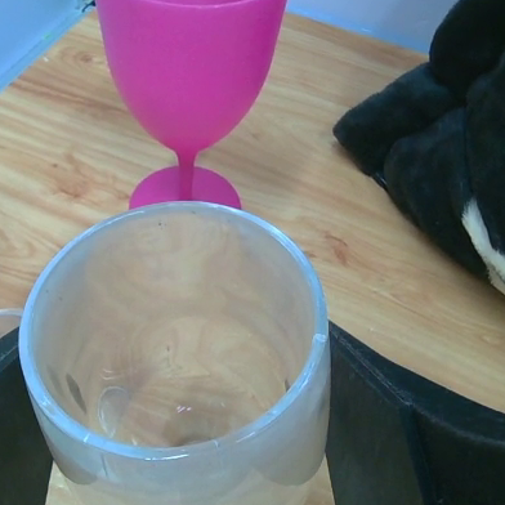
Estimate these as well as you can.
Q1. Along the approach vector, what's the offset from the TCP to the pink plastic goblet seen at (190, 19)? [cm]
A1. 10cm

